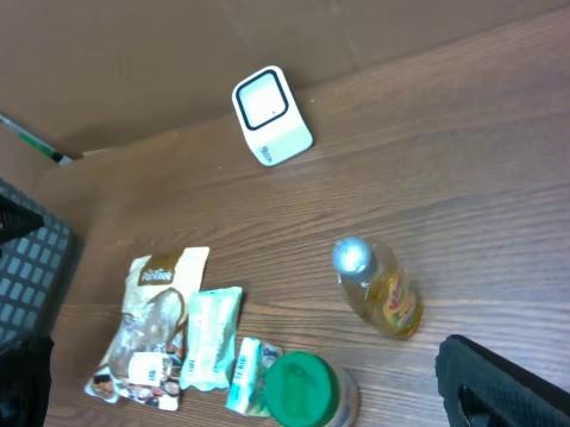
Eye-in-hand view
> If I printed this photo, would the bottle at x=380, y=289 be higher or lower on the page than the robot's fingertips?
higher
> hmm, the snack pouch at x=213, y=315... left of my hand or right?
left
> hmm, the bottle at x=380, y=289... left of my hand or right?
right
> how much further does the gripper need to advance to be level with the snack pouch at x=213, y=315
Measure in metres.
0.321
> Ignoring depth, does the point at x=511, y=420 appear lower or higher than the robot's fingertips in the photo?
lower
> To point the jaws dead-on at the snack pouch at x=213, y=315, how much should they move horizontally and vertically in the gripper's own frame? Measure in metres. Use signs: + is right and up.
[-0.053, -0.256]
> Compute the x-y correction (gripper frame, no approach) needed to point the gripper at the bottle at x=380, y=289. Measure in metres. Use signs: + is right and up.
[0.099, -0.112]
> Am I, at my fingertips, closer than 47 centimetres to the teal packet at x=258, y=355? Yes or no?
yes
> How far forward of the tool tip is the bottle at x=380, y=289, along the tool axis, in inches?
7.1
